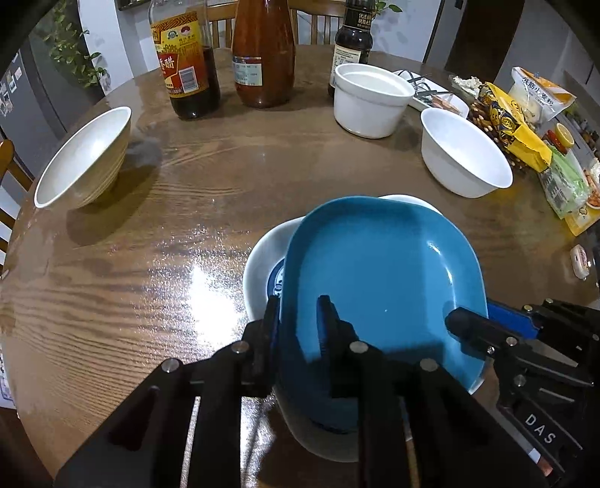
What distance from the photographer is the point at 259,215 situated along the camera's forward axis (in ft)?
0.554

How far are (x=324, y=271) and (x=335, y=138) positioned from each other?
0.151m

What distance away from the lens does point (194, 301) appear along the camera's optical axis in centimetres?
13.7

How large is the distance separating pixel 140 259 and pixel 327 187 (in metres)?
0.162

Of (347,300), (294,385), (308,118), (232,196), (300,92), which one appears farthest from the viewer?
(300,92)

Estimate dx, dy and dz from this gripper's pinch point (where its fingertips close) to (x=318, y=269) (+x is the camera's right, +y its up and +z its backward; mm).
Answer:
(10, 21, -2)

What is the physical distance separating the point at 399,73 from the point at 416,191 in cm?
27.3

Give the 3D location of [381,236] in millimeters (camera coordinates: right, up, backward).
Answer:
(52, 6, -142)

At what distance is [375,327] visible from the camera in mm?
124

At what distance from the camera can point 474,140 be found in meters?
0.191

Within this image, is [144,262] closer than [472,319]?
No

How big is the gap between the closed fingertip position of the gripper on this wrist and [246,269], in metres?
0.038

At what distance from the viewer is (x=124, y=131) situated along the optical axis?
0.460 ft

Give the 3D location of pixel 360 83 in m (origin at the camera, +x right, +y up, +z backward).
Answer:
(0.065, 0.179, -0.201)

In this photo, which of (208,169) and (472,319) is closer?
(472,319)

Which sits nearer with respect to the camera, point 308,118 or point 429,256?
point 429,256

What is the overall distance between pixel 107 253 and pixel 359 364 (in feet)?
0.676

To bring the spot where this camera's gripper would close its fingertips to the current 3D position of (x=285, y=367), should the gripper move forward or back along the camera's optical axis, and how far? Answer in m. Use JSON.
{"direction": "back", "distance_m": 0.029}

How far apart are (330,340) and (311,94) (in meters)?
0.300

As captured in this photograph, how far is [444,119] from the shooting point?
19.4 centimetres

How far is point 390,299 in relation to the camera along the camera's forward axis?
0.429 feet

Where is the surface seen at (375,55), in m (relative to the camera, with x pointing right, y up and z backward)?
(0.184, 0.467, -0.400)

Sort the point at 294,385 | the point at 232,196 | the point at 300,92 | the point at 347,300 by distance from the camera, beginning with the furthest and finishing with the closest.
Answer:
the point at 300,92, the point at 232,196, the point at 347,300, the point at 294,385

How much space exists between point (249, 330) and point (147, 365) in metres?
0.094

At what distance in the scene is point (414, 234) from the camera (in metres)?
0.143

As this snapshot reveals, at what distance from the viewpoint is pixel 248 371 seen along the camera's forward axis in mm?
70

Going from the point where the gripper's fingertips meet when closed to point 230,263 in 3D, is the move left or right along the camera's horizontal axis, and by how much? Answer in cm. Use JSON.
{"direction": "left", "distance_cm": 4.8}
